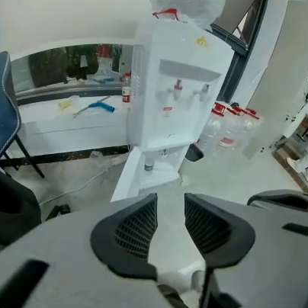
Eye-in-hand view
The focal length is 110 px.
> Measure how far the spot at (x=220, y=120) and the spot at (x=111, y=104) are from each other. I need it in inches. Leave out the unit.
30.5
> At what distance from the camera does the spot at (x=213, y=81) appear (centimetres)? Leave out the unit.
32.9
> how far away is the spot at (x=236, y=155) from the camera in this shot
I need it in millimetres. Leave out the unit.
1091
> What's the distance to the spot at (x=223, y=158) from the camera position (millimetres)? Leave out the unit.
1039
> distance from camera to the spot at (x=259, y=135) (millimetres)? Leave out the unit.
927
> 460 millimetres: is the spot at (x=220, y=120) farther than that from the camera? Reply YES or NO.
YES.
